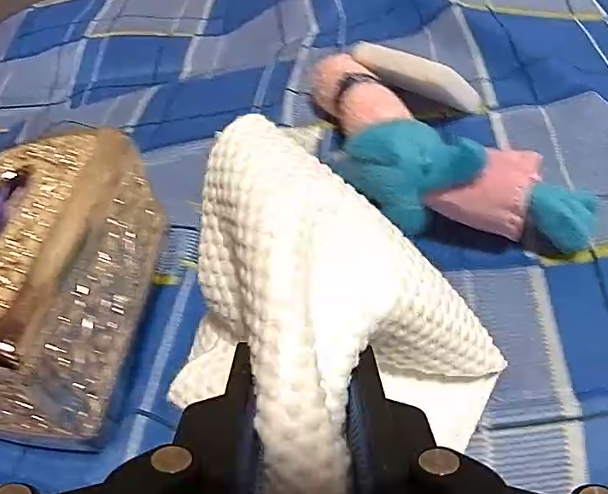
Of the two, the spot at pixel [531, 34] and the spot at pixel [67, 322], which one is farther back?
The spot at pixel [531, 34]

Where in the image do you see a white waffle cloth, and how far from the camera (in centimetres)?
[306, 272], 11.3 cm

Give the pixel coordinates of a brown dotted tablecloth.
Can't see any brown dotted tablecloth

